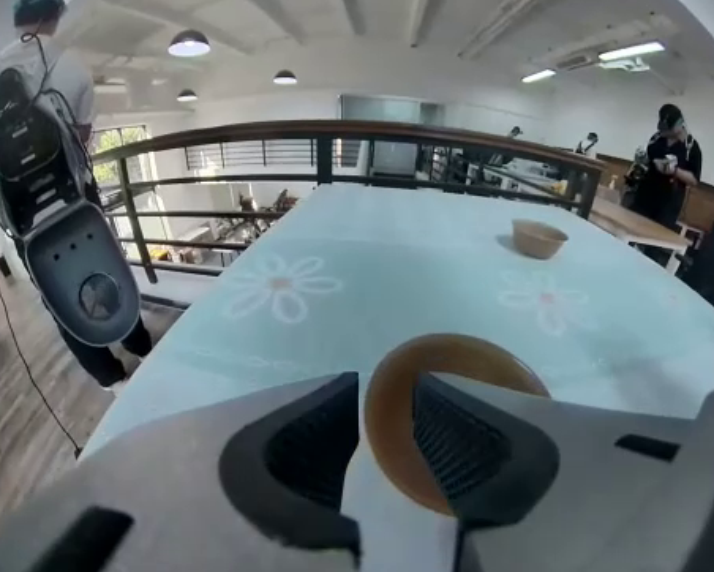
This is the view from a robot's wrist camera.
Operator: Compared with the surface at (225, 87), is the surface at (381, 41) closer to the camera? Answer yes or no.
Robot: Yes
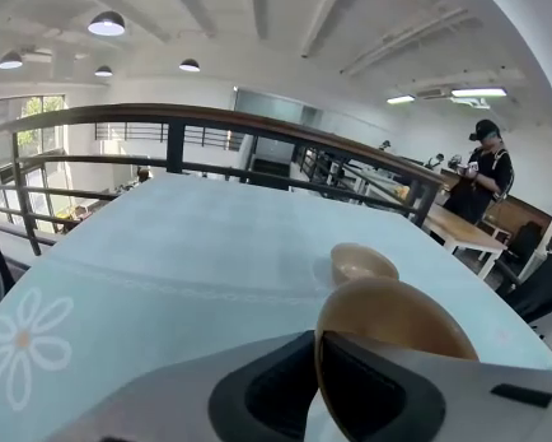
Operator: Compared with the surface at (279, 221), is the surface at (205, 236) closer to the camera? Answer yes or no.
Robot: Yes
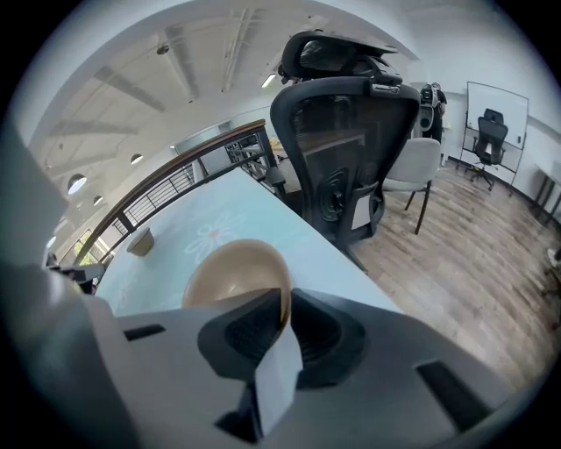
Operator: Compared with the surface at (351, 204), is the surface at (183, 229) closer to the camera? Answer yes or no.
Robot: Yes
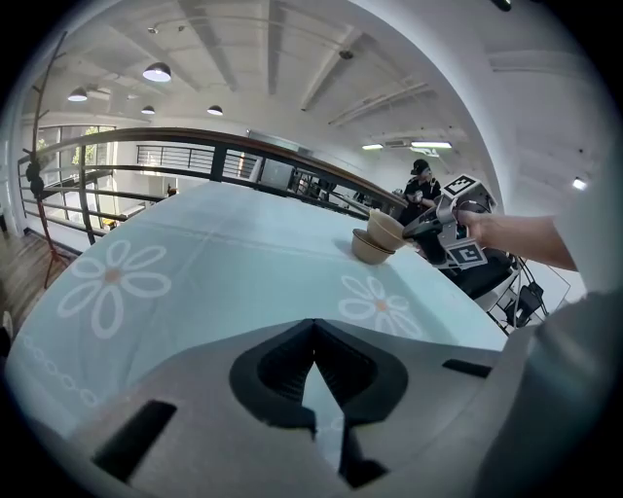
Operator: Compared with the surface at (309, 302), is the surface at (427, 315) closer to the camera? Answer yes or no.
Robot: No
